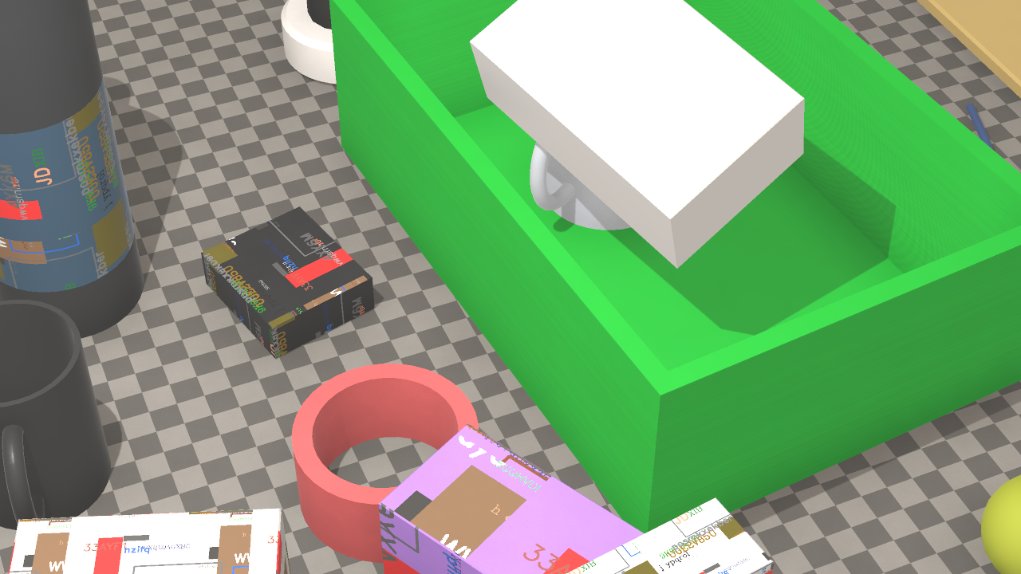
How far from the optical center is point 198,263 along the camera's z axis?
1046 millimetres

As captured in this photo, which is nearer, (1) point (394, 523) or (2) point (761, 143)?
(1) point (394, 523)

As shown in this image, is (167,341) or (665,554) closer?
(665,554)

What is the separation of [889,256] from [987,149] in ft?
0.405

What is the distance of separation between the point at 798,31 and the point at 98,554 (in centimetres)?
53.1

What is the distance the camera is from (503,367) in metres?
0.983

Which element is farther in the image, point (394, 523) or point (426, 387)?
point (426, 387)

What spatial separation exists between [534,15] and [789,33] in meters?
0.198

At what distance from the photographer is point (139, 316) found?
1012mm

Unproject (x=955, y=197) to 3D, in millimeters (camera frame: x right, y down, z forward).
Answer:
(253, -51, 963)

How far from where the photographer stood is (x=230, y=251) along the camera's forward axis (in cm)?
101.4

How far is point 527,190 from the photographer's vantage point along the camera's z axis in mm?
1092

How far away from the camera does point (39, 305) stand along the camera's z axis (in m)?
0.881

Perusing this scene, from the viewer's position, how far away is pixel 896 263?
1.040 meters

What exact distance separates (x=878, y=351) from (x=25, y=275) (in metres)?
0.474

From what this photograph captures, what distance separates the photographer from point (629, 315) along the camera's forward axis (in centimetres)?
101.0

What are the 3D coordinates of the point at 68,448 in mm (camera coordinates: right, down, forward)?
(-227, 83, 871)
